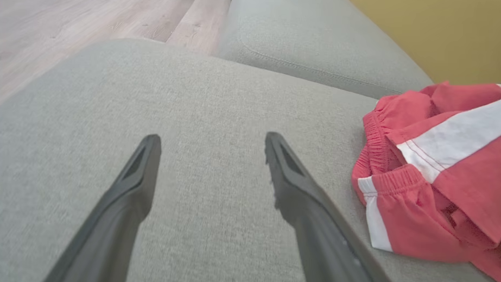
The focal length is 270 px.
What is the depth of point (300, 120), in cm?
33.6
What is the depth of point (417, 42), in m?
0.834
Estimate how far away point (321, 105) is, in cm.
37.9
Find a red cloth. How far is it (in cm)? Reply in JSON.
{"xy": [453, 178], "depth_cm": 20.7}
